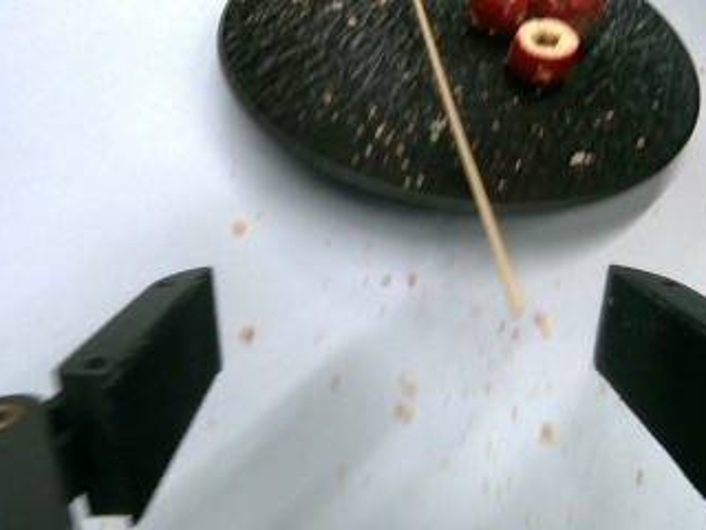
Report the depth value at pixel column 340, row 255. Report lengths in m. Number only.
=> 0.171
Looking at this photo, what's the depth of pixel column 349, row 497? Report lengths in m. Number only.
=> 0.130
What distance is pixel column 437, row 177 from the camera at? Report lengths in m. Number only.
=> 0.169
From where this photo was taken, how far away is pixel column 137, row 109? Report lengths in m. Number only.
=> 0.207
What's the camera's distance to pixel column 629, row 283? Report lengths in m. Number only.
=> 0.089
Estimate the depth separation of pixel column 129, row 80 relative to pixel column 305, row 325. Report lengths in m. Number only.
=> 0.061
